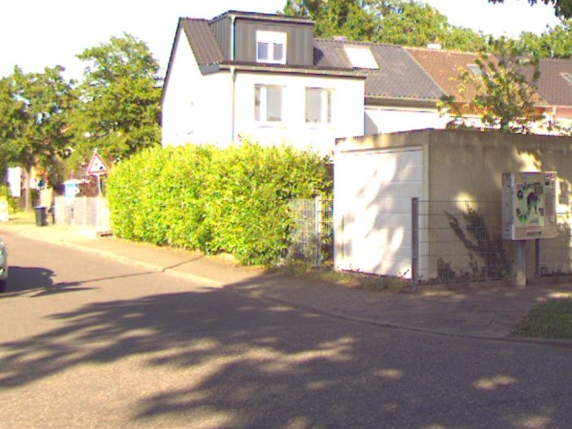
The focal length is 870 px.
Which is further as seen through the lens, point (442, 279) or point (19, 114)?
point (19, 114)

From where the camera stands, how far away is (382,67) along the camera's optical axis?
3743 centimetres

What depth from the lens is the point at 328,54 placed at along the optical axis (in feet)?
124

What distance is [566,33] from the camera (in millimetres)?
67789

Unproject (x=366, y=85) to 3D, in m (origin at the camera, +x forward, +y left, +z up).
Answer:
(35.24, -3.32, 5.09)

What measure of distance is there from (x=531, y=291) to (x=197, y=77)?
79.0ft

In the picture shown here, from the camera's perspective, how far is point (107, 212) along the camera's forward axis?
3191 cm

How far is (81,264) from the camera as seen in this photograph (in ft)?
57.3

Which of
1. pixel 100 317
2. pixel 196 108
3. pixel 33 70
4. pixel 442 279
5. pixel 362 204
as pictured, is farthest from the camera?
pixel 33 70

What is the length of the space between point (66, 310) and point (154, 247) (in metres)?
11.0

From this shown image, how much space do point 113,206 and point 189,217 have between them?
8.02 m

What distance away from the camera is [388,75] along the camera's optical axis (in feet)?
120

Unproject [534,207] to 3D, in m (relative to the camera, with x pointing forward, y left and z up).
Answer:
(13.51, -3.94, 0.11)

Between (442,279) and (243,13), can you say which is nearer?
(442,279)

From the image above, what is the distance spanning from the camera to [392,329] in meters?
9.54

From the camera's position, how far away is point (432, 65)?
38.8 meters

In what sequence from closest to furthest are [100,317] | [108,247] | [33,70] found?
[100,317]
[108,247]
[33,70]

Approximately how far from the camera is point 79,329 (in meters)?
9.35

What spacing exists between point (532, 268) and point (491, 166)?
5.81 feet

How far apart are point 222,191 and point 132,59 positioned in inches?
1625

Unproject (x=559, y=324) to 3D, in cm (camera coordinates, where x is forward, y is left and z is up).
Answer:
(954, -305, -118)

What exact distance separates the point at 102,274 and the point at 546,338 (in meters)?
8.70
